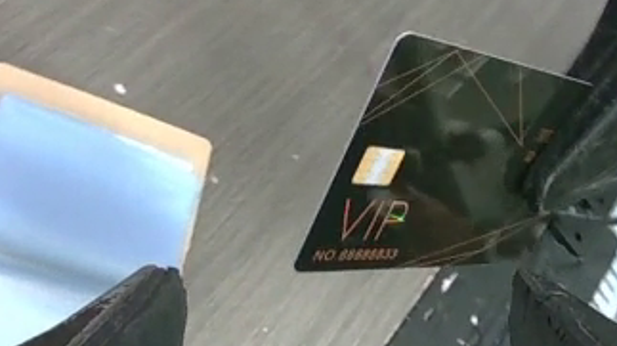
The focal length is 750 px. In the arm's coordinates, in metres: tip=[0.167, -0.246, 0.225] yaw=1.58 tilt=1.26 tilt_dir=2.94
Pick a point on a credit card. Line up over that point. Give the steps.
Credit card: at (455, 125)
Where the gripper would land: (325, 285)
Error right in the picture ≈ 0.018 m
Error up in the picture ≈ 0.032 m
Picture right, in the arm's axes = (cos(yaw), sin(yaw)) = (cos(1.58), sin(1.58)) = (-0.009, 1.000)
Picture up, in the arm's axes = (-sin(yaw), cos(yaw)) = (-1.000, -0.009)
Move = error right * picture right + error up * picture up = 0.018 * (-0.009, 1.000) + 0.032 * (-1.000, -0.009) = (-0.032, 0.018) m
New position = tip + move = (0.167, -0.246) + (-0.032, 0.018) = (0.135, -0.228) m
Length of the move = sqrt((-0.032)^2 + 0.018^2) = 0.037 m
Lined up already (within 0.02 m)? 0.037 >= 0.02, so no
